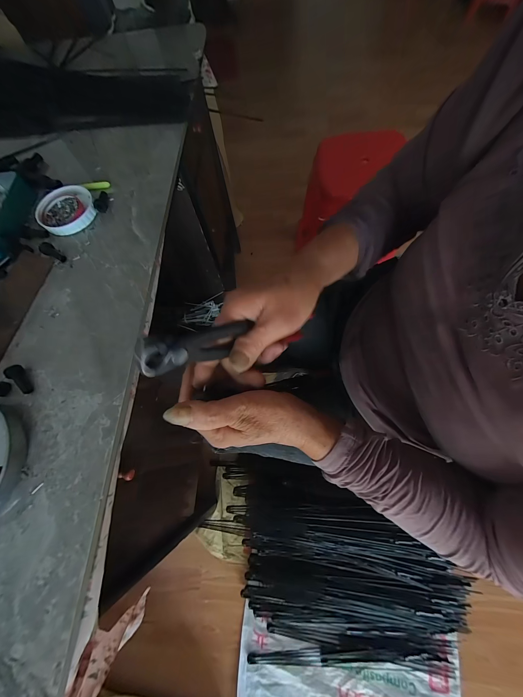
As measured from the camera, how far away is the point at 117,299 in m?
0.35

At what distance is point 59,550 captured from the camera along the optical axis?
0.25m

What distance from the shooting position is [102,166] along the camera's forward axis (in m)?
0.45

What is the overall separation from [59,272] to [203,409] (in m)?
0.35

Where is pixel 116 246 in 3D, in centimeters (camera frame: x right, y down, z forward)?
(-22.1, -15.5, 38.5)

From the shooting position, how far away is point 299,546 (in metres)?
0.77

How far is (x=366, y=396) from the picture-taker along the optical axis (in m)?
0.36

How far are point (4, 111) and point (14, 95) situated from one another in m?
0.04

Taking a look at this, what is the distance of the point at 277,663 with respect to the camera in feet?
2.59

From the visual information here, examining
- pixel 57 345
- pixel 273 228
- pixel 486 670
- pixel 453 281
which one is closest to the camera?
pixel 453 281

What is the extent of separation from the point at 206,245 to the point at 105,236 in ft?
1.65

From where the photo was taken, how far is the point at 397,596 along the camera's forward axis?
28.47 inches

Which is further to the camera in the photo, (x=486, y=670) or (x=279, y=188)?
(x=279, y=188)

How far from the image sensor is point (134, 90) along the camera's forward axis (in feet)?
1.61

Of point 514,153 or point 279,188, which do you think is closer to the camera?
point 514,153

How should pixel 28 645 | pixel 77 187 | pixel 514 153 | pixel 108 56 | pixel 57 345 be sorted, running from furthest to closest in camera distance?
1. pixel 108 56
2. pixel 77 187
3. pixel 57 345
4. pixel 28 645
5. pixel 514 153

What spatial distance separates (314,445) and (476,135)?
0.839 feet

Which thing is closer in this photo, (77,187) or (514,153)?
(514,153)

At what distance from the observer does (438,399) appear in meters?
0.23

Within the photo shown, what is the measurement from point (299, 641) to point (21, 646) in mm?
929

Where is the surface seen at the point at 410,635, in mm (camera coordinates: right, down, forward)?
(450, 867, 762)

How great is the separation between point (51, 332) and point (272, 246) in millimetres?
1208

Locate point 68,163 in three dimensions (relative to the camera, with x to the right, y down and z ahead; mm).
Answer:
(-375, -360, 492)
